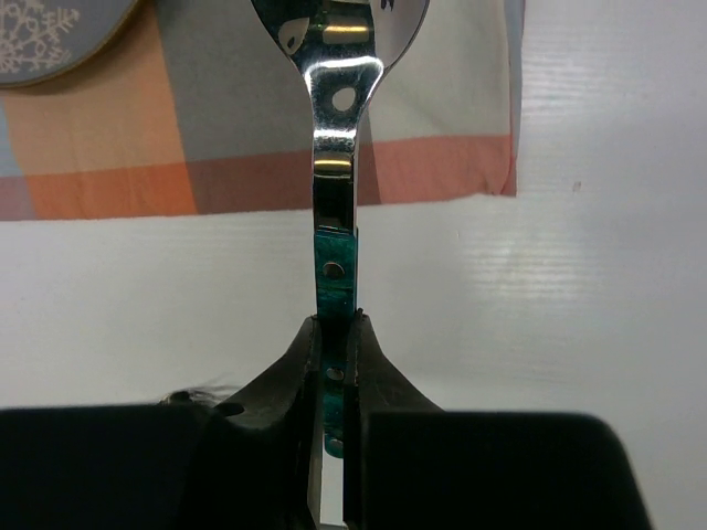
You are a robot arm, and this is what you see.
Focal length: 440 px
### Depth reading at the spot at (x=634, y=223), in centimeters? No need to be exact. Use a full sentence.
Seen from the camera, the spot at (x=634, y=223) lies at a depth of 22 cm.

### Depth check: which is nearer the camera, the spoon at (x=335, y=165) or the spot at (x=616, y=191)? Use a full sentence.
Comparing the spoon at (x=335, y=165) with the spot at (x=616, y=191), the nearer to the camera is the spoon at (x=335, y=165).

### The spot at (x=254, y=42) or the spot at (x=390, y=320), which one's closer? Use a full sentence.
Out of the spot at (x=390, y=320) and the spot at (x=254, y=42), closest to the camera is the spot at (x=254, y=42).

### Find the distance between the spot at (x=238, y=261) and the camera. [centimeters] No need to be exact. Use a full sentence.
Looking through the camera, the spot at (x=238, y=261) is about 25 cm away.

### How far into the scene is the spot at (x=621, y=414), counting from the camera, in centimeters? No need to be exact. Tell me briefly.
The spot at (x=621, y=414) sits 25 cm from the camera.

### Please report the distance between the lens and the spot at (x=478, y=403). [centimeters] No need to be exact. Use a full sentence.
Relative to the camera, the spot at (x=478, y=403) sits at a depth of 26 cm.

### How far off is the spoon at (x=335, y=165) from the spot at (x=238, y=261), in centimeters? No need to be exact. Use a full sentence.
Measured point to point, the spot at (x=238, y=261) and the spoon at (x=335, y=165) are 16 cm apart.

